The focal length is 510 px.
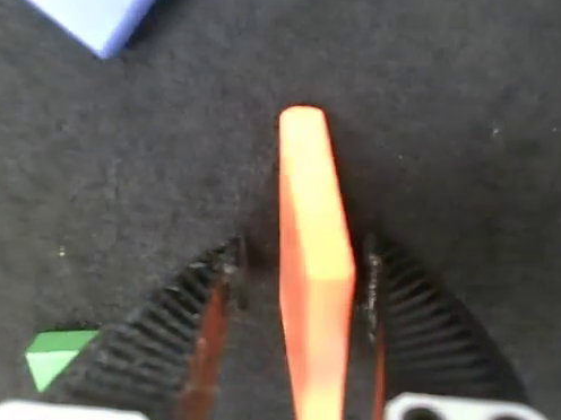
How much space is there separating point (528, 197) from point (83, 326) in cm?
11.1

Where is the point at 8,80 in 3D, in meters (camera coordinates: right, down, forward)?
(-0.055, -0.026, 0.103)

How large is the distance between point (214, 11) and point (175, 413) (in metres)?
0.071

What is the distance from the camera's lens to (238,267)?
4.52 inches

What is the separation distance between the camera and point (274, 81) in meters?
0.101

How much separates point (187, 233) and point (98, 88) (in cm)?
3.7

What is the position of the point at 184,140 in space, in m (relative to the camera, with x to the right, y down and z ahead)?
(-0.020, -0.015, 0.108)

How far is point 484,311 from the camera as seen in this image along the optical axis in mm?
127

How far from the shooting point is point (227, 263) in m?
0.113

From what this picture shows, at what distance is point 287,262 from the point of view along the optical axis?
105mm

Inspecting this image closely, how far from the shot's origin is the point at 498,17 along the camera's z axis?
0.094 metres

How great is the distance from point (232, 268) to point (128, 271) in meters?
0.029

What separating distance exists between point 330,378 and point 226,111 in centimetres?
5.6

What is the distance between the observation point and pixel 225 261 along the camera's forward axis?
4.47 inches

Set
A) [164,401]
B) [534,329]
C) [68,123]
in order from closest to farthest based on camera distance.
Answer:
[164,401]
[68,123]
[534,329]

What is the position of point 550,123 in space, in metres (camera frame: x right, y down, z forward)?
(0.055, -0.018, 0.104)

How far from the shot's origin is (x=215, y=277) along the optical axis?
0.109m

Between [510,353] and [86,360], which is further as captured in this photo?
[510,353]

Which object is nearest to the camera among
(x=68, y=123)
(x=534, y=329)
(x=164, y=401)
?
(x=164, y=401)

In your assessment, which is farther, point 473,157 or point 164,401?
point 473,157

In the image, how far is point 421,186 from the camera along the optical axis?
11.2 centimetres

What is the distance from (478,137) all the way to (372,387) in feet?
0.239

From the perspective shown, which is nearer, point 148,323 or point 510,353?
point 148,323
